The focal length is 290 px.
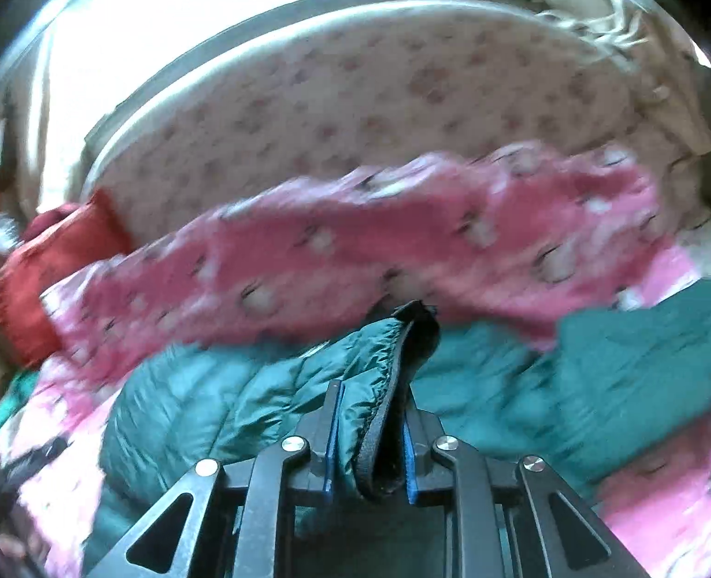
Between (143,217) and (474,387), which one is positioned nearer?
(474,387)

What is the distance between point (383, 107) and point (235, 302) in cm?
33.6

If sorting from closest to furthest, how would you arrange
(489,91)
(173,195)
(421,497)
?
(421,497)
(489,91)
(173,195)

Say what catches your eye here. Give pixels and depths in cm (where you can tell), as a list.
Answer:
- pink blanket (360,247): 33.4 cm
- green jacket (249,404)

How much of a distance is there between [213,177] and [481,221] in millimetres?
392

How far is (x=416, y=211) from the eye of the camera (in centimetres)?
30.5

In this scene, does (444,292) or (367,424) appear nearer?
(367,424)

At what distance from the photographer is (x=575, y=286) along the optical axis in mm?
276

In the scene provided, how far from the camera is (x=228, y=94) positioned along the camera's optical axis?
0.357m

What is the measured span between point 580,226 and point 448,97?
24.4 centimetres

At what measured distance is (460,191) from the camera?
11.79 inches

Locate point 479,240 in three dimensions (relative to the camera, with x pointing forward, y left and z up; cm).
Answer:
(30.5, -14.2, 5.8)

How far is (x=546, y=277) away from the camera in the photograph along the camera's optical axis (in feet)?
0.950

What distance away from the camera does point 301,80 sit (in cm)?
33.5

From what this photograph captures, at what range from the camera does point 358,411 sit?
9.4cm

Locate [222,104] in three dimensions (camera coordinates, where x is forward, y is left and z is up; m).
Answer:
(0.362, 0.217, 0.309)

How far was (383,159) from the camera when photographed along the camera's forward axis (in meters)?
0.338

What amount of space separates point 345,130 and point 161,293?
38.3 cm
